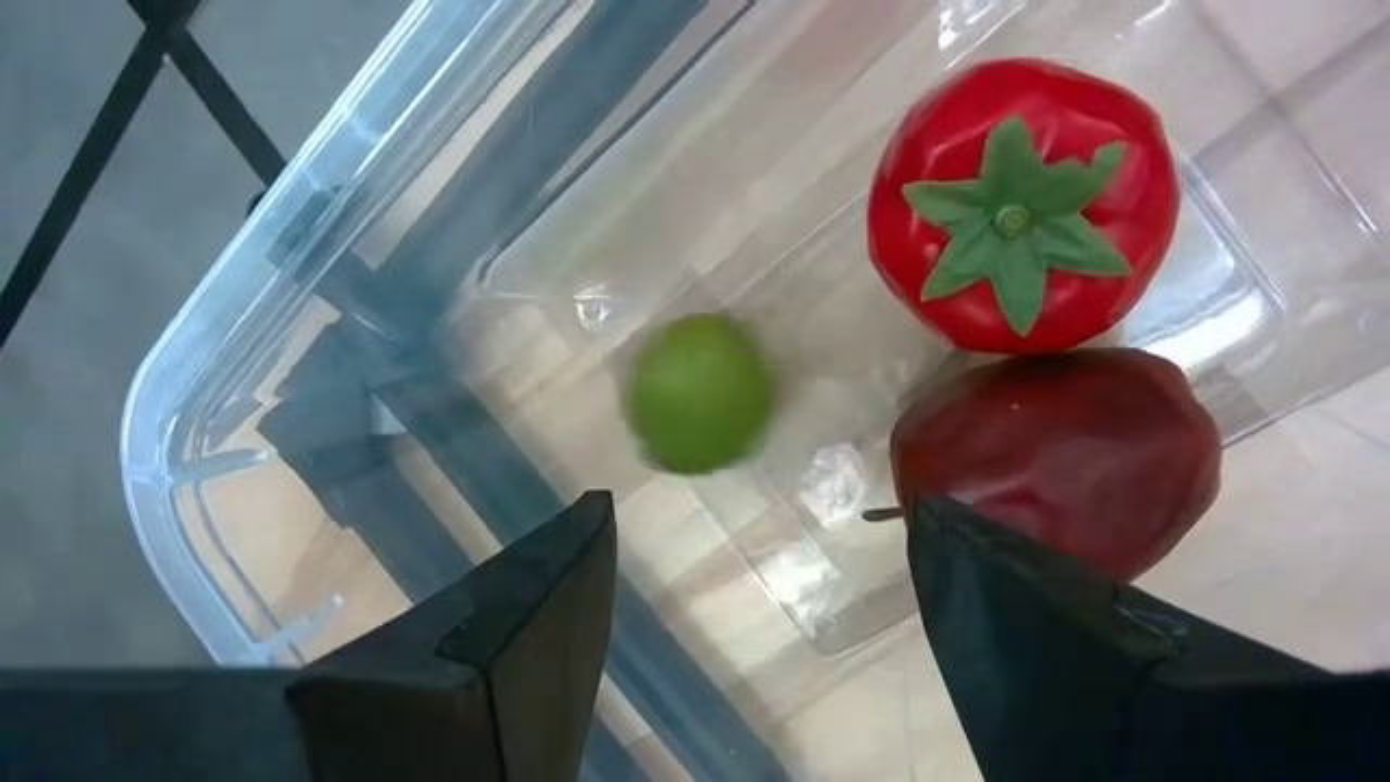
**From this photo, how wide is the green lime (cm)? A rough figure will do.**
5 cm

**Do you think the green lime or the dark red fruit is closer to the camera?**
the dark red fruit

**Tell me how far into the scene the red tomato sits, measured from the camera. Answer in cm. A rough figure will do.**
15 cm

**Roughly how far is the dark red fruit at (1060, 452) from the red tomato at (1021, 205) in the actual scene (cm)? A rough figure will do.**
6 cm

